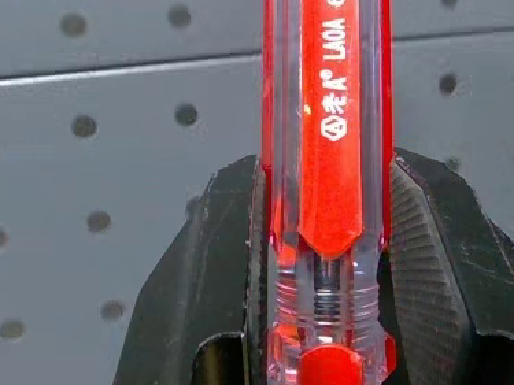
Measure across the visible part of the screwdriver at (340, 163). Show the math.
Real size ≈ 2.2 cm
Edge pixels: (262, 165), (389, 163)
Size in pixels = √((389 - 262)² + (165 - 163)²) = 127 px
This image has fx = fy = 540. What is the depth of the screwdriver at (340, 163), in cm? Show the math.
Depth = focal length · real size / size in pixels = 540 · 2.2 / 127 = 9.4 cm
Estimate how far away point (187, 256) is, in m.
0.07
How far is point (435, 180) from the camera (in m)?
0.08
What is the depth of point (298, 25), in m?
0.09
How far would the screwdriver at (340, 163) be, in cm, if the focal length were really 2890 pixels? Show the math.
Depth = focal length · real size / size in pixels = 2890 · 2.2 / 127 = 50.1 cm
